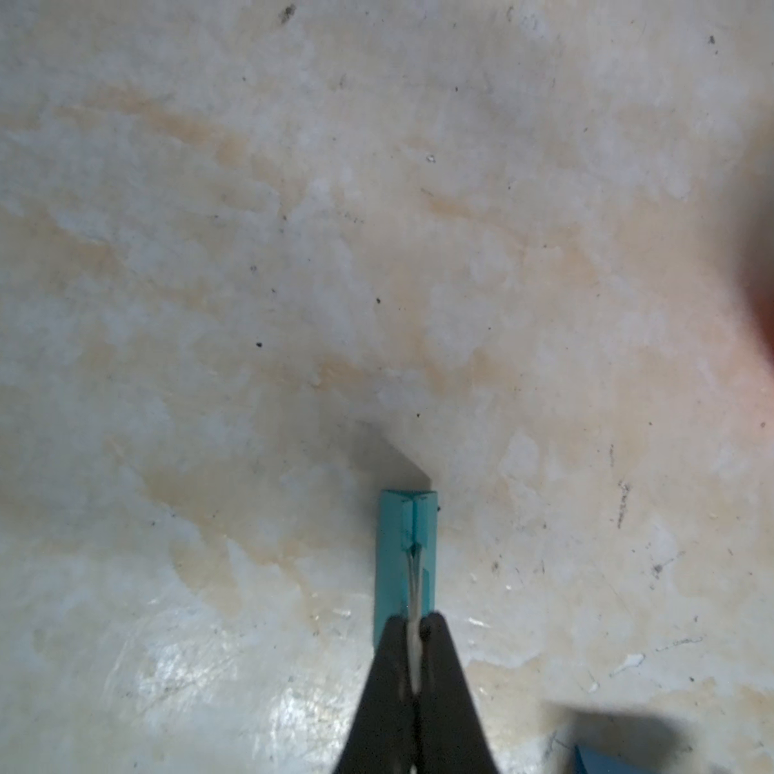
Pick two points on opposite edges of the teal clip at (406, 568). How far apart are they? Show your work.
True size ≈ 2.1 cm
Opposite edges: (375, 567), (436, 570)
Apparent size = sqrt((436 - 375)^2 + (570 - 567)^2) = 61 px
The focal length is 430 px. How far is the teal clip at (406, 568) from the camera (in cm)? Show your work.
Distance from the camera = focal length * true size / apparent size = 430 * 2.1 / 61 = 14.8 cm
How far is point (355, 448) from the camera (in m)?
0.152
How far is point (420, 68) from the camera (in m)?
0.171
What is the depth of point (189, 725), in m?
0.137
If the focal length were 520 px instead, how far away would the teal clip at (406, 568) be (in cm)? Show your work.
Distance from the camera = focal length * true size / apparent size = 520 * 2.1 / 61 = 17.9 cm
